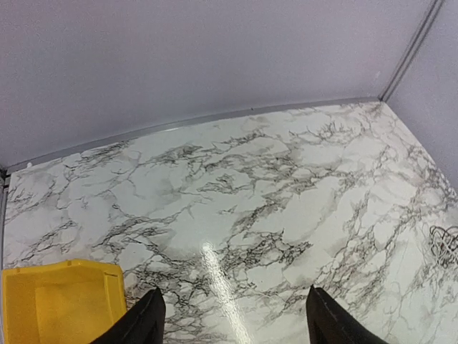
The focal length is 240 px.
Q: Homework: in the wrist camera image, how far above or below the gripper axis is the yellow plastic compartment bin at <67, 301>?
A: 198 millimetres down
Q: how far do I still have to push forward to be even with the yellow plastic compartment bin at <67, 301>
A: 107 millimetres
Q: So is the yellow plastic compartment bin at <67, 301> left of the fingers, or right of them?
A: left
